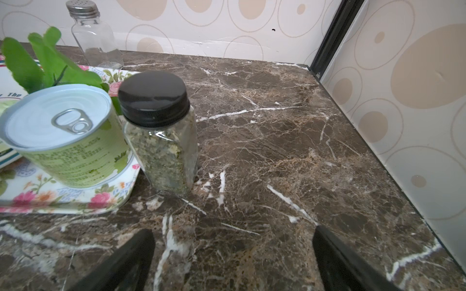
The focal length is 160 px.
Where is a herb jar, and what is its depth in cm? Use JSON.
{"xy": [159, 128], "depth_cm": 10.4}
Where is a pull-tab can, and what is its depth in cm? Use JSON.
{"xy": [62, 126], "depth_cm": 12.9}
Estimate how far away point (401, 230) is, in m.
0.179
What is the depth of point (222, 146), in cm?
21.7
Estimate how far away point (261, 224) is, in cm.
16.4
